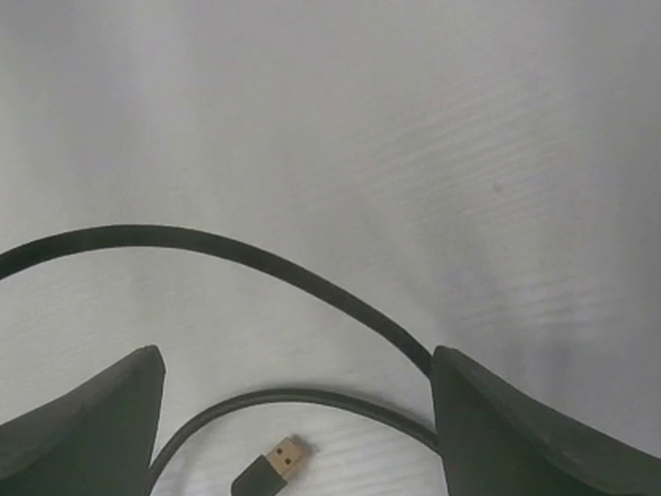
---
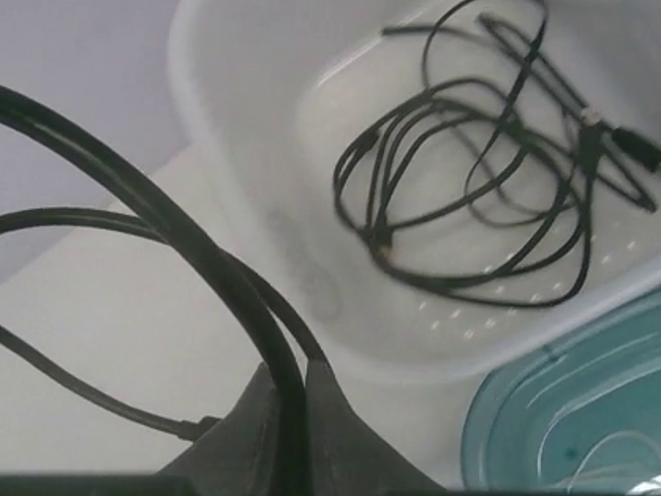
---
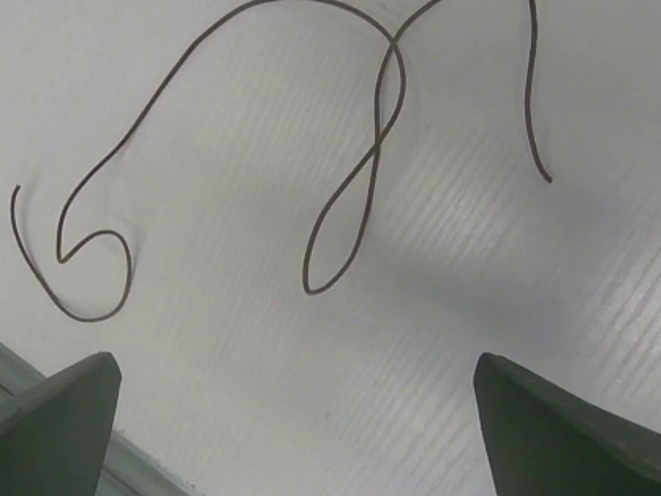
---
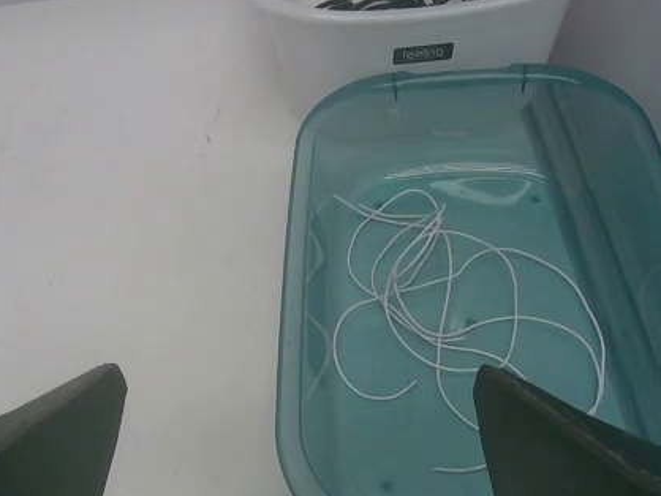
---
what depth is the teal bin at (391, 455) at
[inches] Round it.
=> About 16 in.
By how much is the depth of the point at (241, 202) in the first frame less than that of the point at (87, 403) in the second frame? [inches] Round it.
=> 12 in.
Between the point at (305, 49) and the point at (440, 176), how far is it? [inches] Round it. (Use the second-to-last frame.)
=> About 3 in.
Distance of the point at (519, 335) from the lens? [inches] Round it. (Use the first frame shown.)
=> About 8 in.
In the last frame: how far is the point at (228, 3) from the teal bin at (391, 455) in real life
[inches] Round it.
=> About 24 in.
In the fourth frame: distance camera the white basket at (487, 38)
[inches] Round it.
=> About 19 in.
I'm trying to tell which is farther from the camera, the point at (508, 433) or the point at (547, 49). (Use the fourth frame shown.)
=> The point at (547, 49).
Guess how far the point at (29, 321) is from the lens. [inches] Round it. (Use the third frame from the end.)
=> About 25 in.
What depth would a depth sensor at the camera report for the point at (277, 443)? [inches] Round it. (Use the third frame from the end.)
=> About 4 in.
